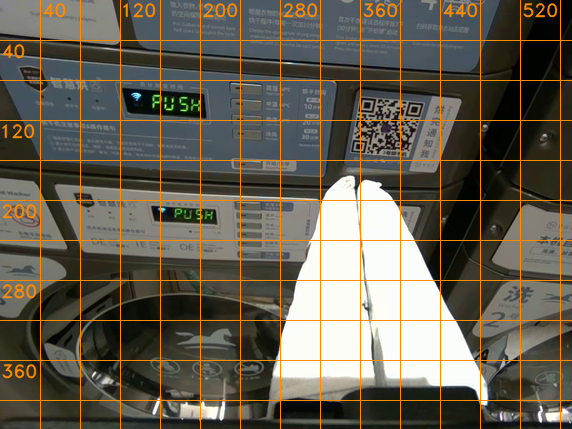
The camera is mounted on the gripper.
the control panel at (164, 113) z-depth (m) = 0.36
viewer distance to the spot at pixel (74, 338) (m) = 0.66
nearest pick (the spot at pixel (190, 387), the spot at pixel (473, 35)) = spot at pixel (473, 35)
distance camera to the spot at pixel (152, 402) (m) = 0.76
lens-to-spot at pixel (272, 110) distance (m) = 0.36
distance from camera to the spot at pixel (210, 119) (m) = 0.37
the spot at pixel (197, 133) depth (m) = 0.38
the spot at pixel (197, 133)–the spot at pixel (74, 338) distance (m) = 0.47
